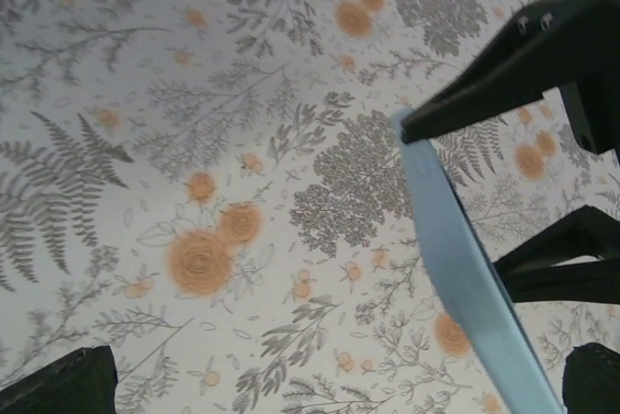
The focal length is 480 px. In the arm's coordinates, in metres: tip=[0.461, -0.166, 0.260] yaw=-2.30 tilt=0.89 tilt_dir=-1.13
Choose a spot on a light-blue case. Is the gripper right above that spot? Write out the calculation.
Light-blue case: pixel (460, 267)
Going straight down, the gripper lands at: (176, 376)
Error right in the image ≈ 0.036 m
Error up in the image ≈ 0.026 m
Image right, in the arm's axes = (cos(yaw), sin(yaw)) = (cos(-2.30), sin(-2.30)) = (-0.666, -0.746)
Image up, in the arm's axes = (-sin(yaw), cos(yaw)) = (0.746, -0.666)
Move = error right × image right + error up × image up = 0.036 × (-0.666, -0.746) + 0.026 × (0.746, -0.666) = (-0.005, -0.044) m
New position = tip + move = (0.461, -0.166) + (-0.005, -0.044) = (0.456, -0.210) m
Distance to move = √((-0.005)² + (-0.044)²) = 0.044 m
Lined up (within 0.02 m)? 0.044 ≥ 0.02, so no
